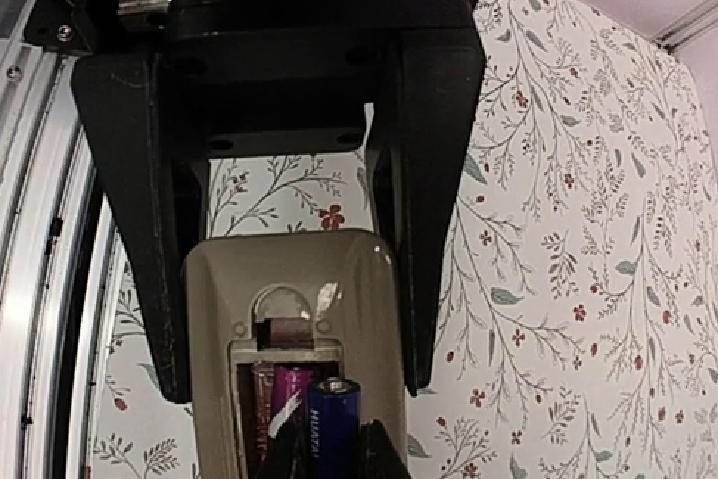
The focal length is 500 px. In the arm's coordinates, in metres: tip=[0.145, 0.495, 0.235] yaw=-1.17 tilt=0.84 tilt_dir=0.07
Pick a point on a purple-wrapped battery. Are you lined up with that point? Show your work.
Purple-wrapped battery: at (336, 395)
Spot straight below the gripper: (330, 439)
Error right in the image ≈ -0.002 m
Error up in the image ≈ 0.011 m
Image right, in the arm's axes = (cos(yaw), sin(yaw)) = (cos(-1.17), sin(-1.17)) = (0.390, -0.921)
Image up, in the arm's axes = (-sin(yaw), cos(yaw)) = (0.921, 0.390)
Move = error right · image right + error up · image up = -0.002 · (0.390, -0.921) + 0.011 · (0.921, 0.390) = (0.009, 0.006) m
Goal = tip + move = (0.145, 0.495) + (0.009, 0.006) = (0.154, 0.501) m
Distance to move = √(0.009² + 0.006²) = 0.011 m
Lined up (within 0.02 m)? 0.011 < 0.02, so yes
